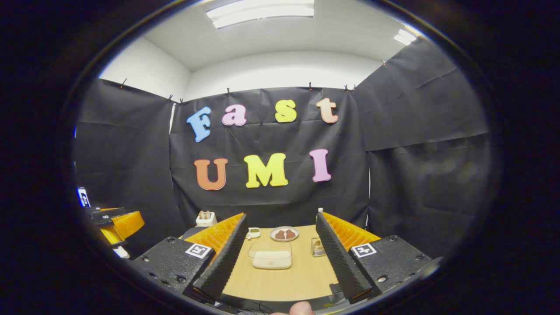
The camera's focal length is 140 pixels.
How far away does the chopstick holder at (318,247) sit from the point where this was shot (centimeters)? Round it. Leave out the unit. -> 55
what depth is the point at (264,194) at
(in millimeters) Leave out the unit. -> 1163
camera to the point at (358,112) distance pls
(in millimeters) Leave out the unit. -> 1259
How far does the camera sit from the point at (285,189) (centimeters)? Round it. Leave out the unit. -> 117
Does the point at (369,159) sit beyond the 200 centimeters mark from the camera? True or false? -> false
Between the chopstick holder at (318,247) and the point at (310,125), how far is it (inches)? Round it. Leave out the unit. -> 44
